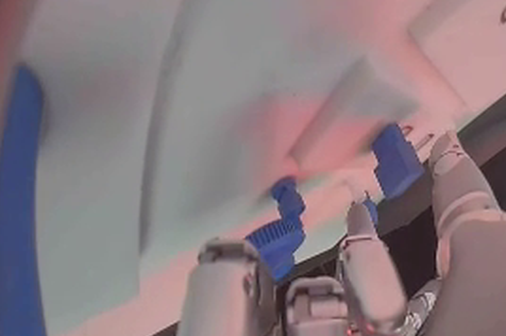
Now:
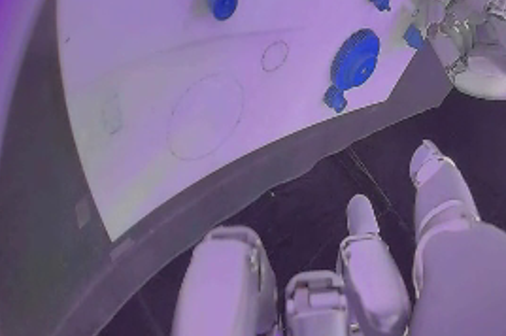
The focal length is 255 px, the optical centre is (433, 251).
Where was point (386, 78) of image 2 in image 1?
[327, 237]
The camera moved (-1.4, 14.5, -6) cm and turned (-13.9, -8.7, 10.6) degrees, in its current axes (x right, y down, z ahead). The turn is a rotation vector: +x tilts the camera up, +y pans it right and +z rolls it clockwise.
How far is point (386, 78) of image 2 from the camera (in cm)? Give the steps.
Match in image 1: (327, 237)
Lens distortion: too large to triangulate
Depth by eye ≈ 34.3 cm
